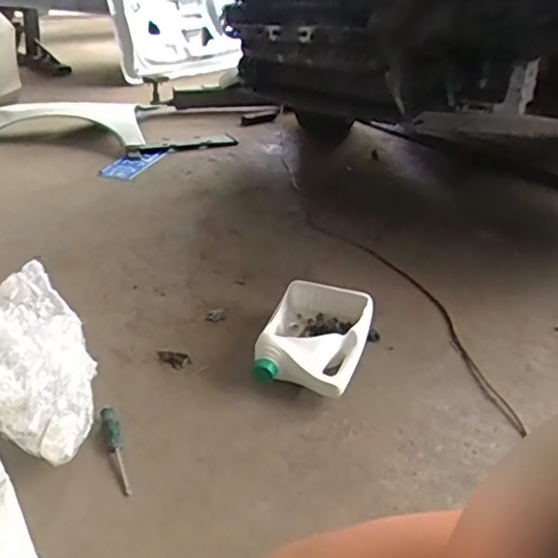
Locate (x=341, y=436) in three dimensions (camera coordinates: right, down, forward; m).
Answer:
(0.116, 0.294, 1.077)

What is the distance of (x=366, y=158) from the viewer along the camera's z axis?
2.539 meters

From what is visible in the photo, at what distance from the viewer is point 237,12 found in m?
2.008

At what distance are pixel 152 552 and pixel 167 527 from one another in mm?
46

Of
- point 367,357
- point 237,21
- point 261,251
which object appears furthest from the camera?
point 237,21

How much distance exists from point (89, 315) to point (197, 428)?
0.453m

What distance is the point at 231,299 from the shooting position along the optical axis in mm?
1457

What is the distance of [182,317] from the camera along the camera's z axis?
1.384 m

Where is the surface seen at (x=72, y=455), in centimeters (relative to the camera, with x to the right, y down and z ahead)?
(-34.4, 29.4, 95.9)

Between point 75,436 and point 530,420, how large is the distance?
879mm

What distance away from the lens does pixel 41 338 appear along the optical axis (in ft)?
3.805

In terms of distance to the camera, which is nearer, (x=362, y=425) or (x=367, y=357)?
(x=362, y=425)

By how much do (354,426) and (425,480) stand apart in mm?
161

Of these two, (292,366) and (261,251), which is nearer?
(292,366)

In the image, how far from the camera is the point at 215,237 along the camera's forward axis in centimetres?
170.5

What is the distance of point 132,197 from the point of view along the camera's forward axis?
6.700ft

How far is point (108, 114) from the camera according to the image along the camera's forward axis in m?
2.484

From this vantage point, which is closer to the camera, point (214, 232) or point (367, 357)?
point (367, 357)

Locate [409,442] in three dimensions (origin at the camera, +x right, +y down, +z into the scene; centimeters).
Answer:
(24.4, 30.5, 107.9)

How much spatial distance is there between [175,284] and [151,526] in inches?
27.69

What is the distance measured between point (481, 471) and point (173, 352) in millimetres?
653

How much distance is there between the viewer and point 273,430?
3.582ft

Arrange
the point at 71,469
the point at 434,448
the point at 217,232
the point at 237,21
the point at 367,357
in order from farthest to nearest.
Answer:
the point at 237,21
the point at 217,232
the point at 367,357
the point at 434,448
the point at 71,469
